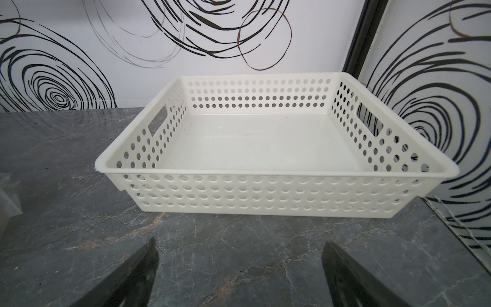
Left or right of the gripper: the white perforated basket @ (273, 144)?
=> right
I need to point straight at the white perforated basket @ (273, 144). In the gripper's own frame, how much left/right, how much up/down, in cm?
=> right by 5.7, down by 3.7
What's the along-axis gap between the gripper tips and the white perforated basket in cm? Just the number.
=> 22.0
